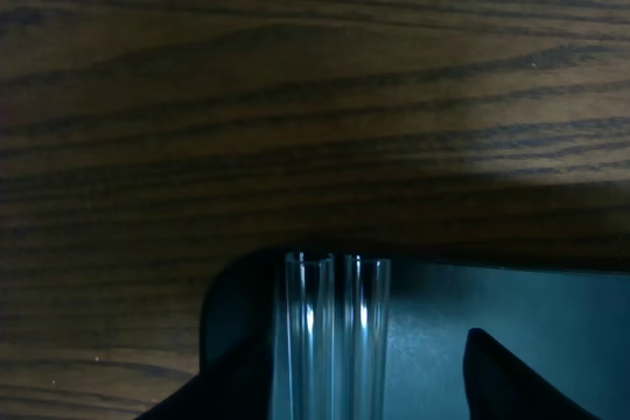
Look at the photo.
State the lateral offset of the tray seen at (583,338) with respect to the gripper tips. 8.4 centimeters right
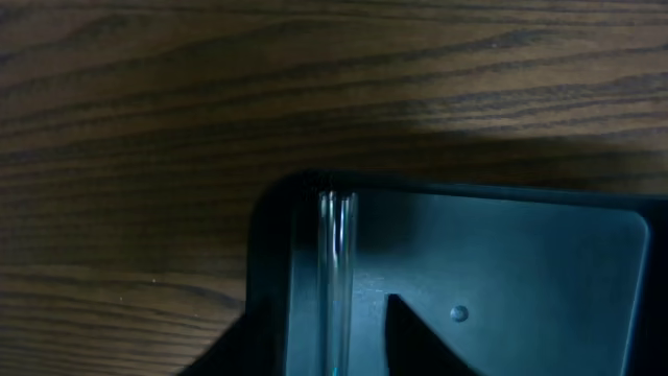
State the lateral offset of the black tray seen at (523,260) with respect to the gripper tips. 9.2 centimeters right
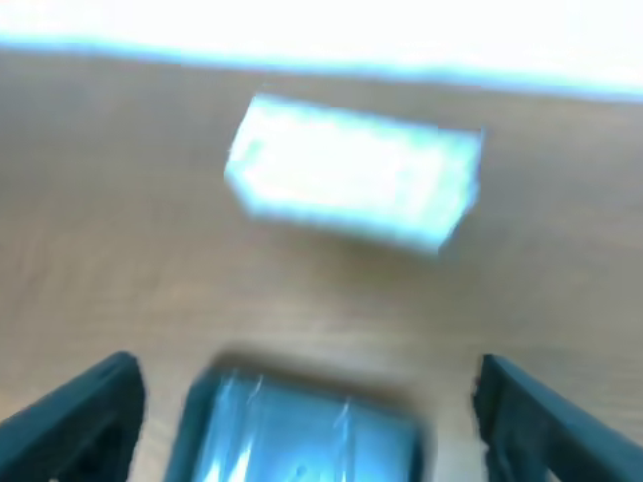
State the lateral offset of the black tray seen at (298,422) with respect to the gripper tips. 1.9 centimeters left
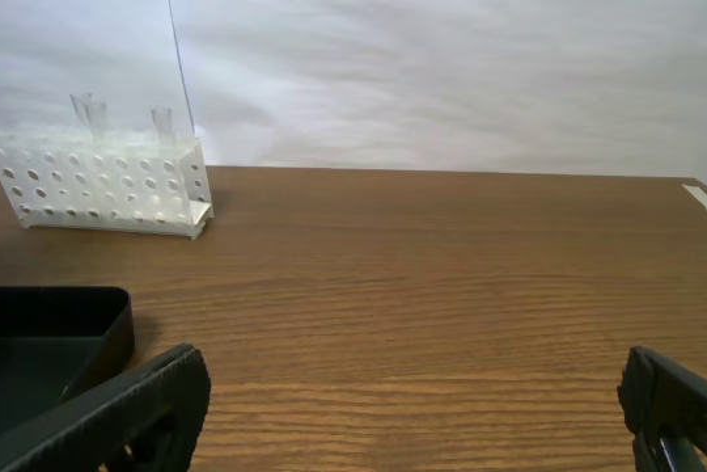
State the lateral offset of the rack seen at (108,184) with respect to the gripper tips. 31.9 centimeters left
